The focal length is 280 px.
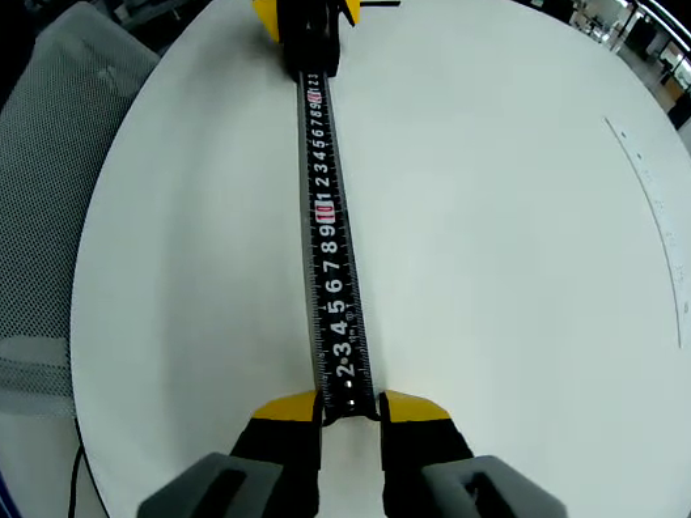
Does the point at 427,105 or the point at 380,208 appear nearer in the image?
the point at 380,208

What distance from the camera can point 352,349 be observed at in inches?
4.71

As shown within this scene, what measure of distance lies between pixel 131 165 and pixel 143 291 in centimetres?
11.9

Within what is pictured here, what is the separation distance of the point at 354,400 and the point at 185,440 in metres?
0.105

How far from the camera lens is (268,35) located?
0.227m

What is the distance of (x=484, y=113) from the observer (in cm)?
18.1

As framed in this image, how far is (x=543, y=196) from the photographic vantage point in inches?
6.19

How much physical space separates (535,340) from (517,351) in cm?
1.5

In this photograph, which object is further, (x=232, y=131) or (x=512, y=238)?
(x=232, y=131)

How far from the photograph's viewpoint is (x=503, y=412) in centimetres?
11.7

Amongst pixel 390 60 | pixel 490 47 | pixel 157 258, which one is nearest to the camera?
pixel 157 258

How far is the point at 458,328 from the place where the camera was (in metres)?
0.132

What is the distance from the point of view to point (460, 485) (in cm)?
4.3

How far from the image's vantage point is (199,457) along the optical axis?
110mm

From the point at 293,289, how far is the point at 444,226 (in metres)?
0.090

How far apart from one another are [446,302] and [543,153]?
157 millimetres

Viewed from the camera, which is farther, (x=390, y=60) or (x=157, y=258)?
(x=390, y=60)

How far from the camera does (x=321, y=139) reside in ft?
0.526

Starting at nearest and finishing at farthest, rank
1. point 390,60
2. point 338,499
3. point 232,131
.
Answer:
point 338,499 < point 232,131 < point 390,60

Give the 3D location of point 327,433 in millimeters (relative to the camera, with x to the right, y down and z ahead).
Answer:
(-9, 86, 117)

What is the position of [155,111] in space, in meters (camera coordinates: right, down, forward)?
(-0.188, -0.145, 0.195)

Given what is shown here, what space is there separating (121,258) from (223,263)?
90 millimetres

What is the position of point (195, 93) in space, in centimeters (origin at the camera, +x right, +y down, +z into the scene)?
(-14.1, -15.5, 19.8)
